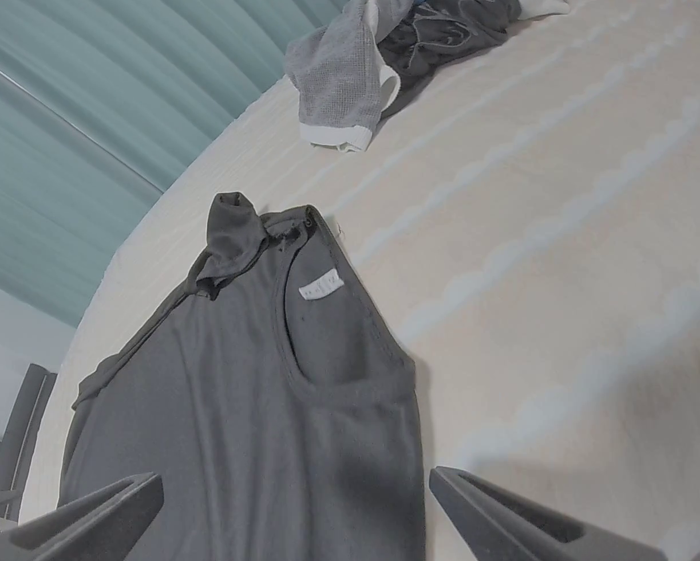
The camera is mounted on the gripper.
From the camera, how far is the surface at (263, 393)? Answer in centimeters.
roughly 19.2 centimeters

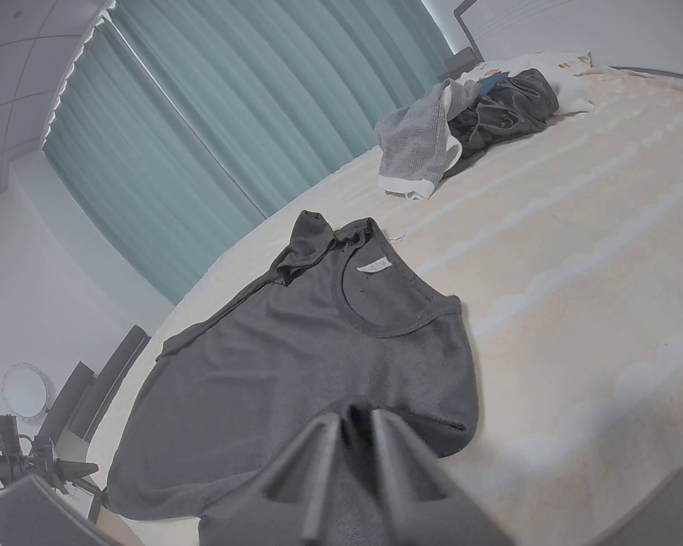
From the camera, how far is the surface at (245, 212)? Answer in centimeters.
roughly 169.6 centimeters

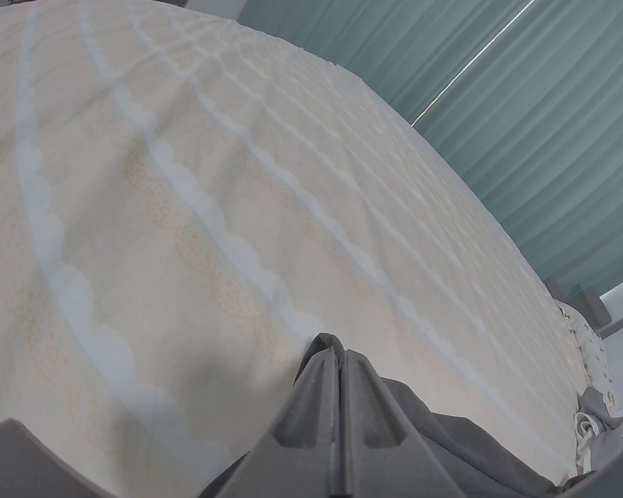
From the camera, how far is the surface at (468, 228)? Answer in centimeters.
roughly 43.7 centimeters

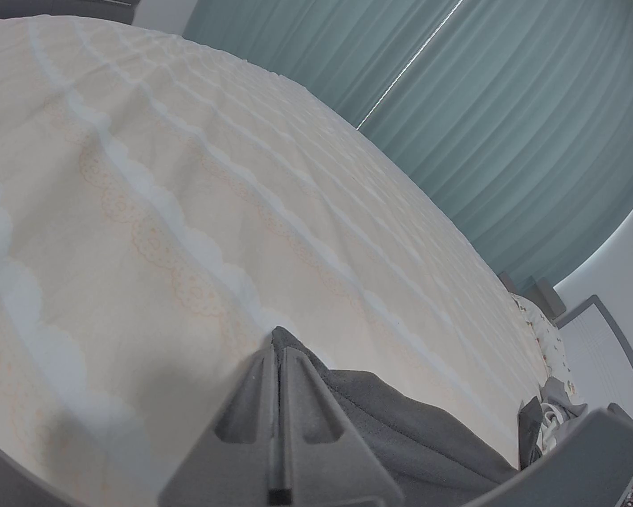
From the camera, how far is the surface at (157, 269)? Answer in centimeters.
roughly 8.4 centimeters

